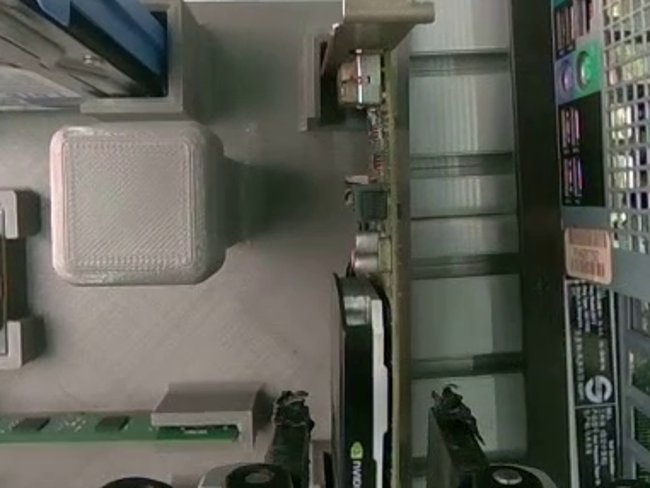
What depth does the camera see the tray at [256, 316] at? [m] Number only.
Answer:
0.261
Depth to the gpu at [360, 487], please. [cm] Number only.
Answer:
18.8
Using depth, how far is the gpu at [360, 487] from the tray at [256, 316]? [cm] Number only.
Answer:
9.1
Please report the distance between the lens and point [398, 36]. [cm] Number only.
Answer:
15.3
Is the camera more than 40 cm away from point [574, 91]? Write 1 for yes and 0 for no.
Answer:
0
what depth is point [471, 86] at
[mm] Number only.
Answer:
260
